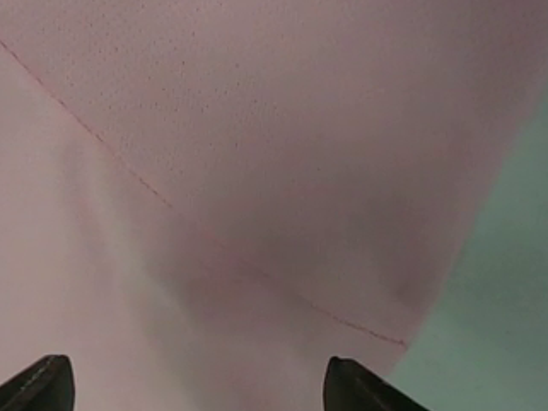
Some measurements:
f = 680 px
Estimate the straight-line distance from the gripper tips to the cloth at <173, 130>. Measure in cm. Roughly is fine.

Something like 6 cm.

